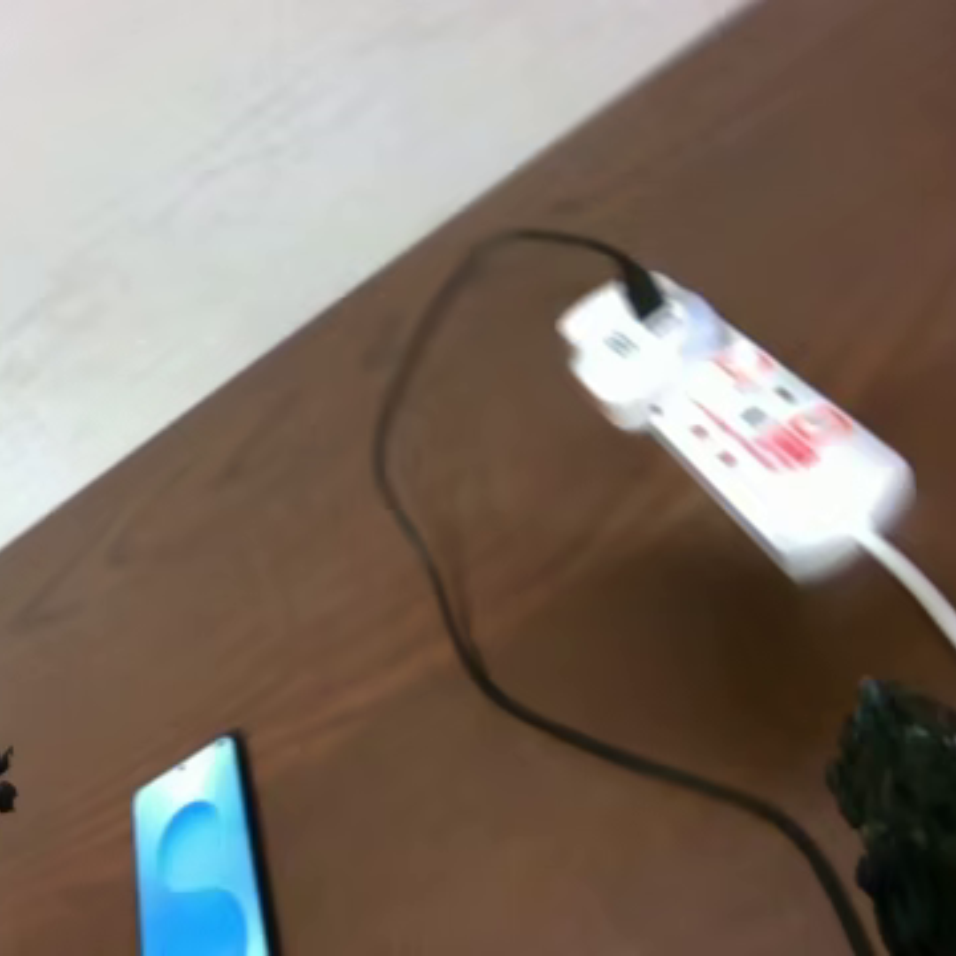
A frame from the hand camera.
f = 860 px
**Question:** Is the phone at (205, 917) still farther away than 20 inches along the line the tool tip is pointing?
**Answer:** No

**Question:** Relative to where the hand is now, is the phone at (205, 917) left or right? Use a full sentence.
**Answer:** Aligning the TCP with the phone at (205, 917) requires a shift to the left.

